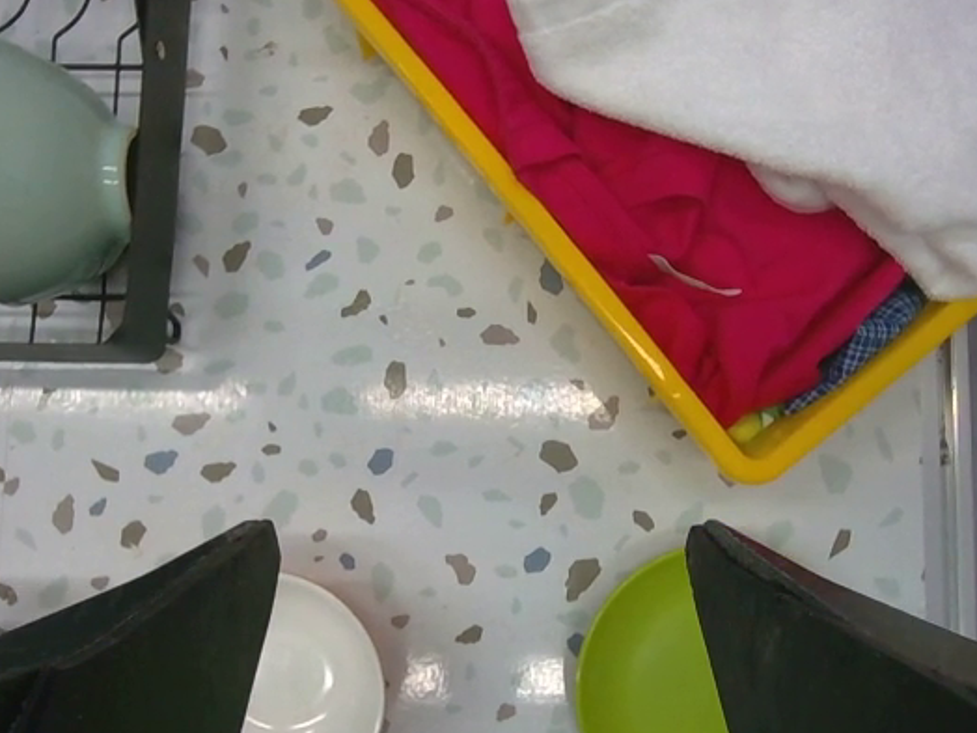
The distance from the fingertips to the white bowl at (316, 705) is 0.28 m.
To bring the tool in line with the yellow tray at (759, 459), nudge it right.
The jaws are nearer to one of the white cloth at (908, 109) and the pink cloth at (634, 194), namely the pink cloth.
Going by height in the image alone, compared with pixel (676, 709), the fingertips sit higher.
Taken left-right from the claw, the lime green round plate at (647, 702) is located 0.09 m to the right.
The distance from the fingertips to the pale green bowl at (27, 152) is 0.28 m.
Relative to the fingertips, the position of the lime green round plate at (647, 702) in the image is lower.
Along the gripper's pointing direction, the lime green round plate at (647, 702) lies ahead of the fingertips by 0.06 m.
